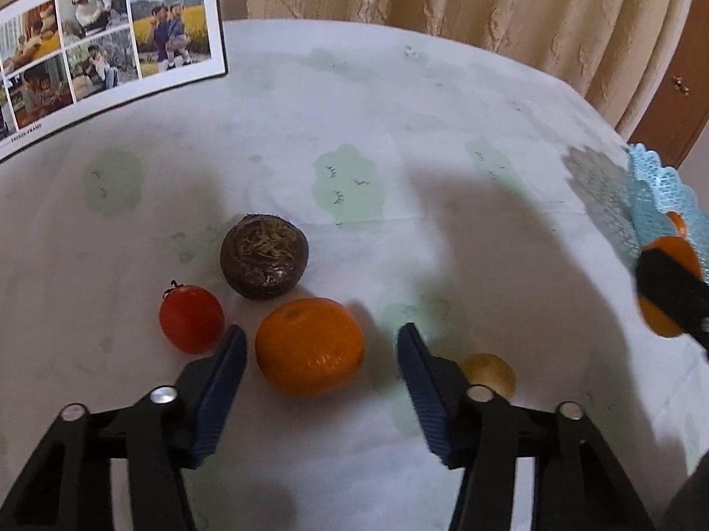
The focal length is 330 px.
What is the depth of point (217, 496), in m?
0.092
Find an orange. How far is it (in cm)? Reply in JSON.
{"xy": [309, 346], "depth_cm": 10.3}
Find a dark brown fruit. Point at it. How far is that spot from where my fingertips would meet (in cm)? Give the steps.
Where the fingertips would meet: at (321, 332), depth ≈ 13.1 cm
Dark brown fruit: at (264, 264), depth ≈ 13.5 cm
Forward = object depth − fingertip depth = 13.5 − 13.1 = 0.4 cm
Right of the fingertips ≈ -2.3 cm
Down from the fingertips ≈ -2.8 cm
Straight-line distance = √(forward² + right² + down²) = √(0.4² + (-2.3)² + (-2.8)²) = 3.6 cm
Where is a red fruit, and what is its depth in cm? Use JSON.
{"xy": [192, 327], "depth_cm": 11.5}
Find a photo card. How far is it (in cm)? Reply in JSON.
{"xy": [80, 55], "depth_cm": 18.9}
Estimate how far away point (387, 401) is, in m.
0.122
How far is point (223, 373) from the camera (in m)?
0.088
